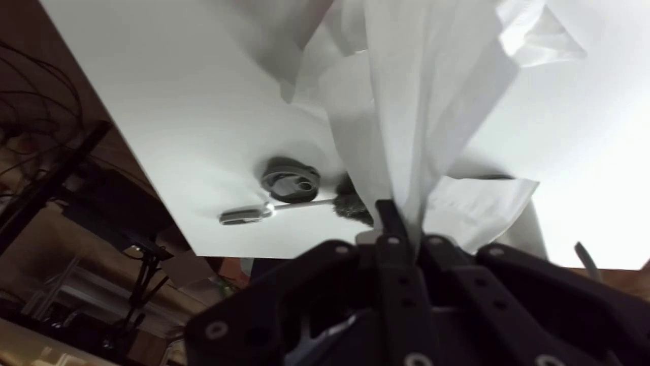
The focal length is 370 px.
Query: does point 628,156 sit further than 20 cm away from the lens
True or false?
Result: True
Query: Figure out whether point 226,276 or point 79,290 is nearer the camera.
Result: Point 226,276
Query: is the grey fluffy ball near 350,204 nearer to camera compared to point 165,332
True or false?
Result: True
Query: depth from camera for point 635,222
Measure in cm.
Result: ~54.4 cm
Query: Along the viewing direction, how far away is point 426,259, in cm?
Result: ~12.3 cm
